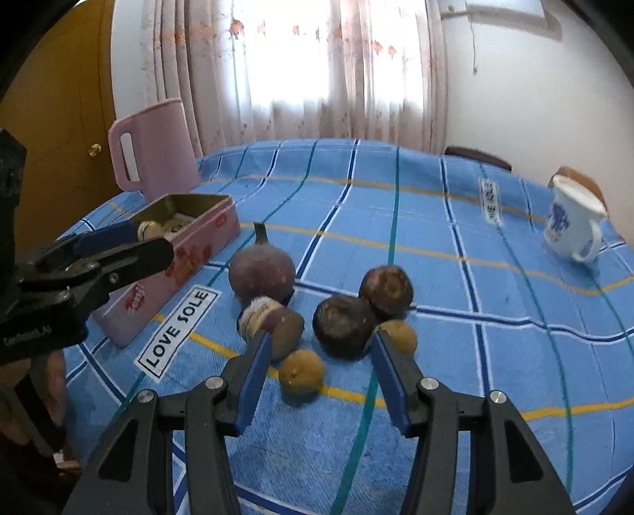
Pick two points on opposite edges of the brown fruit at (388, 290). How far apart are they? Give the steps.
Actual size ~ 3.9 cm
Endpoints: (369, 270), (406, 310)
Size in the image = sqrt((406 - 369)**2 + (310 - 270)**2) = 54 px
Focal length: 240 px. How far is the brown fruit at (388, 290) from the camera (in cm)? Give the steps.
Depth = focal length * actual size / size in the image = 240 * 3.9 / 54 = 17.3 cm
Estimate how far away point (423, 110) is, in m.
1.590
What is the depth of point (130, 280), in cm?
9.4
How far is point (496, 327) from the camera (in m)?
0.149
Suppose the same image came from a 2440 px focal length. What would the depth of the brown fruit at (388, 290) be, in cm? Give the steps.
Depth = focal length * actual size / size in the image = 2440 * 3.9 / 54 = 176.2 cm
